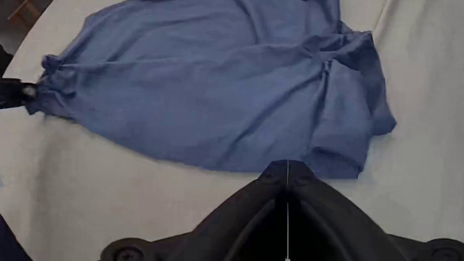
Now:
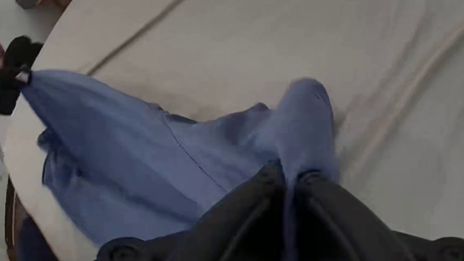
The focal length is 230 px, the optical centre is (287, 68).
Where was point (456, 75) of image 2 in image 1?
out of view
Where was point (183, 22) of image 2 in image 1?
out of view
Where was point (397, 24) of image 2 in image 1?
out of view
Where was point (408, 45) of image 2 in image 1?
out of view
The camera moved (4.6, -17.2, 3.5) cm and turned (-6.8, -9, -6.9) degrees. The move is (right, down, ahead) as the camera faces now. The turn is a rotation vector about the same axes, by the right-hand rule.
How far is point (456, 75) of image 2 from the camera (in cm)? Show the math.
Match in image 1: out of view, so can't triangulate
Depth by eye ~ 27.3 cm
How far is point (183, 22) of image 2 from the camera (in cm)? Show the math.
Match in image 1: out of view, so can't triangulate
Depth by eye ~ 44.2 cm
